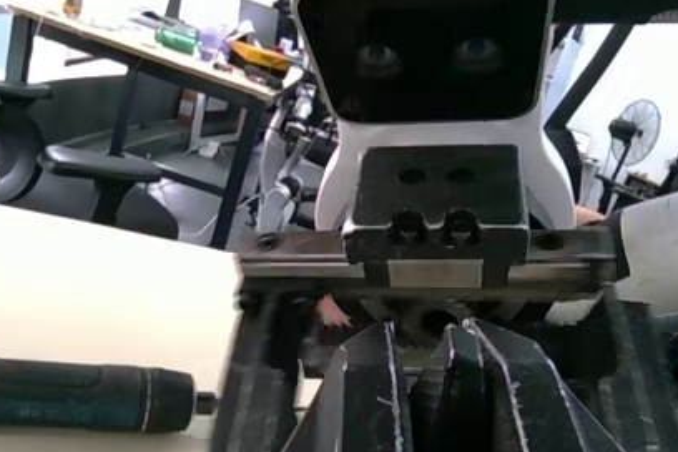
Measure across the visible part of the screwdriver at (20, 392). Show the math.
Real size ≈ 3.5 cm
Edges: (19, 426), (21, 362)
Apparent size = √((21 − 19)² + (426 − 362)²) = 64 px
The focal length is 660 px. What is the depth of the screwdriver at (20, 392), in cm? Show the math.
Depth = focal length × real size ÷ apparent size = 660 × 3.5 ÷ 64 = 36.1 cm
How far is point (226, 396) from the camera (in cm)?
13.2
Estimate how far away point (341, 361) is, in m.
0.078
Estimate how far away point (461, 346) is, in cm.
7.9
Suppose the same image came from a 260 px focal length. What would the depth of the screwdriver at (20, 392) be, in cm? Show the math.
Depth = focal length × real size ÷ apparent size = 260 × 3.5 ÷ 64 = 14.2 cm
